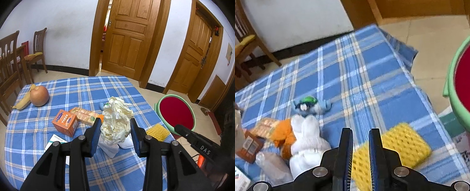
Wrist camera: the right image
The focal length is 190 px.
[request] depth of the blue toy located at (309, 106)
[cm]
[reply] 29.5cm
[request] How far into the scene is the point at (265, 54), counting from the camera in cm?
[reply] 201.9cm
[request] Is the separation between the point at (304, 179) and the camera under 4cm? (yes/no)
[reply] no
[request] which one closer to camera, the point at (235, 59) or the point at (246, 133)?
[reply] the point at (246, 133)
[request] Straight-line distance, the point at (235, 59) to the blue toy located at (309, 106) in cm?
[reply] 160.7cm
[request] Depth order question: does the point at (418, 53) come after the point at (324, 77) going away from the camera? (yes/no)
[reply] yes
